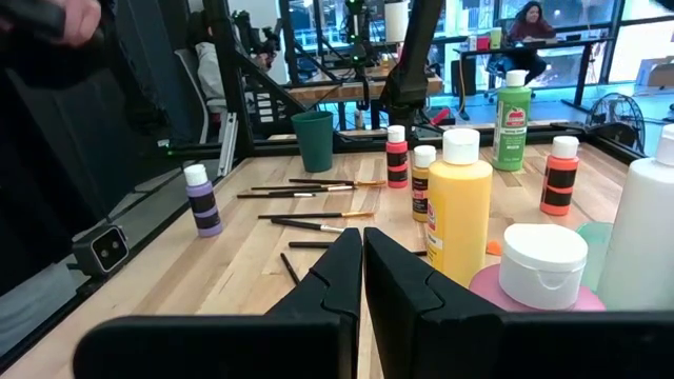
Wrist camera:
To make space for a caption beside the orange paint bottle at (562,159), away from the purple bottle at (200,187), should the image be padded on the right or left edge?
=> right
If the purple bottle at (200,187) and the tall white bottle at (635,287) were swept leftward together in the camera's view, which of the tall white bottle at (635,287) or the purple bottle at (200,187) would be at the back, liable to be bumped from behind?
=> the tall white bottle
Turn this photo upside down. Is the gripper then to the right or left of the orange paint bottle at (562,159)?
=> right
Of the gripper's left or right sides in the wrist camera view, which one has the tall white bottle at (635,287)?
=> right
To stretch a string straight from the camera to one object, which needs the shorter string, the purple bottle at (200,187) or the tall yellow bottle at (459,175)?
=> the tall yellow bottle
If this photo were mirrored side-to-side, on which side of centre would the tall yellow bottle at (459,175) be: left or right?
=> left
